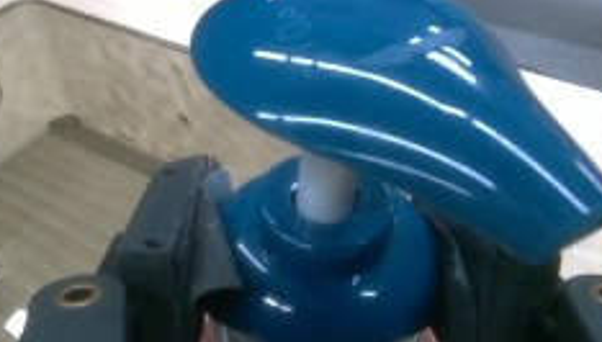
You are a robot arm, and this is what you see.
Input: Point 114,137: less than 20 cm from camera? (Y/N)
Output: N.
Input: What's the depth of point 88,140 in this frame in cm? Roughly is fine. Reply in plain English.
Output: Its depth is about 31 cm.
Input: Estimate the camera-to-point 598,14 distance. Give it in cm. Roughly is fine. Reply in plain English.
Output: I'd estimate 172 cm.
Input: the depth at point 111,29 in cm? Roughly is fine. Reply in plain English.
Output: Somewhere near 26 cm.
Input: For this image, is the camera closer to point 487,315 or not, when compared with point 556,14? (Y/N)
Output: Y.
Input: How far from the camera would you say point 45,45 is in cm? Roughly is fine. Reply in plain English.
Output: The depth is 28 cm.
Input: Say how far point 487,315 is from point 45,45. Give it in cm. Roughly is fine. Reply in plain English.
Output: That's roughly 28 cm.
